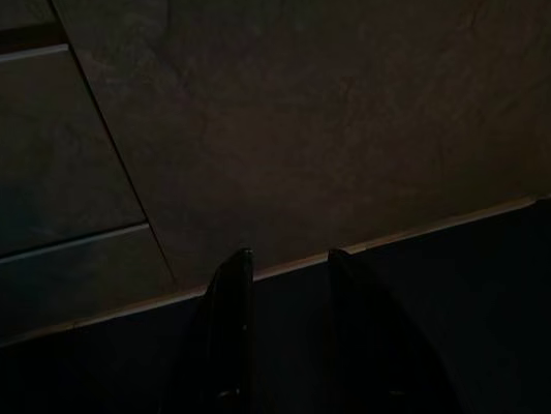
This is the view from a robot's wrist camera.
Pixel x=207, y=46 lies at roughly 30.5 cm from the camera.
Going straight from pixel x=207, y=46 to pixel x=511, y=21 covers 28.4 cm.
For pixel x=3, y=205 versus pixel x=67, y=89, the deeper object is pixel x=3, y=205.
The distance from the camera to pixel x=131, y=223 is 47.4 cm.
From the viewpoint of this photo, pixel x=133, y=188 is 42.5 cm away.
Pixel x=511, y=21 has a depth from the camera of 38.5 cm.
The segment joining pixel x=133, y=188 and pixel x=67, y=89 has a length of 14.3 cm.
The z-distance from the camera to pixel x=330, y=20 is 31.9 cm.
